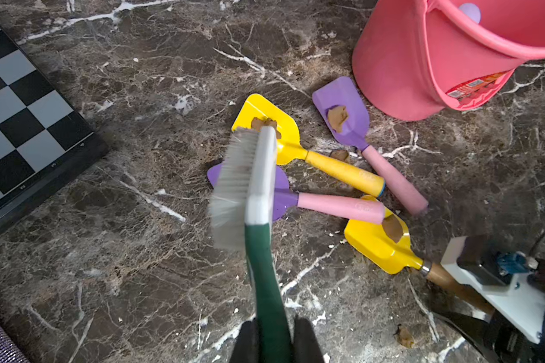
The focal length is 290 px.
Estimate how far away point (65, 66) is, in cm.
35.9
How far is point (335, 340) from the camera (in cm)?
32.1
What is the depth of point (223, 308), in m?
0.309
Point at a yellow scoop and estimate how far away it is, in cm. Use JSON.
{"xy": [257, 108], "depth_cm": 37.4}
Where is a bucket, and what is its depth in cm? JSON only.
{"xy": [430, 61], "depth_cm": 30.1}
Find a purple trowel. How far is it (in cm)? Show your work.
Location: (338, 94)
Edges: (327, 84), (403, 205)
Size in the image = sqrt((403 - 327)^2 + (205 - 84)^2) = 143 px
Real size ≈ 18.3 cm
Depth = focal length * real size / size in the image = 290 * 18.3 / 143 = 37.1 cm
